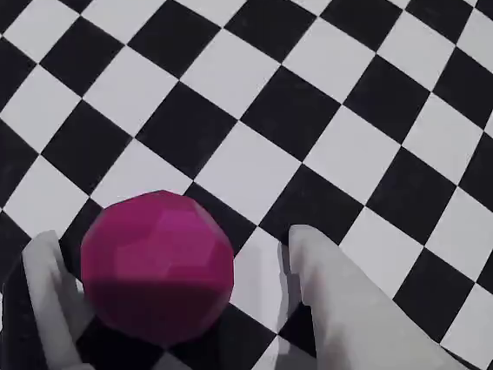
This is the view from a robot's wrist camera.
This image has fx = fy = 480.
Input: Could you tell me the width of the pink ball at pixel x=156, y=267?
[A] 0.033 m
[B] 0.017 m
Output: A
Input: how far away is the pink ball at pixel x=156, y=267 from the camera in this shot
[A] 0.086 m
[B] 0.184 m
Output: A
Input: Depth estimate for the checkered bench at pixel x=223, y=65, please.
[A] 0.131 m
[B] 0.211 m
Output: A
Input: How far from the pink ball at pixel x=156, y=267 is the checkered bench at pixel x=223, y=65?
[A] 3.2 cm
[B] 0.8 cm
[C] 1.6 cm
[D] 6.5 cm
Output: D
